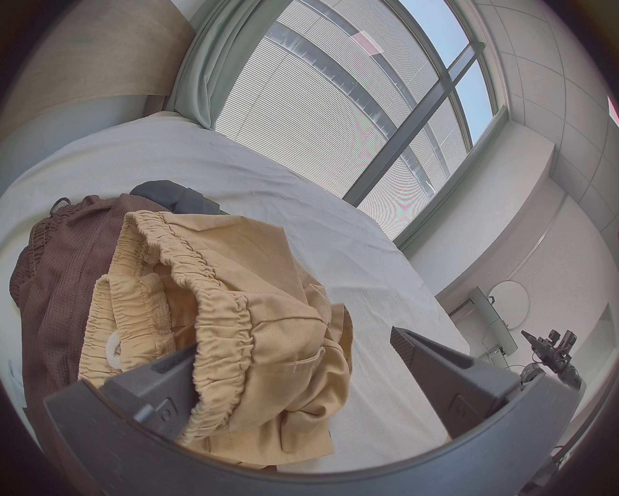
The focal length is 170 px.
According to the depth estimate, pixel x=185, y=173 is 321mm from the camera.
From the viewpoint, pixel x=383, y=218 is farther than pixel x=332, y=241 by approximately 1222mm.
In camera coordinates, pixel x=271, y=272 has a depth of 185mm.
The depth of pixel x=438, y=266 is 1704mm.
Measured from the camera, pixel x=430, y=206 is 1719mm away.
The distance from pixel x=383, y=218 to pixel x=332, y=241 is 1474mm.
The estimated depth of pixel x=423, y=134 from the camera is 1183mm.
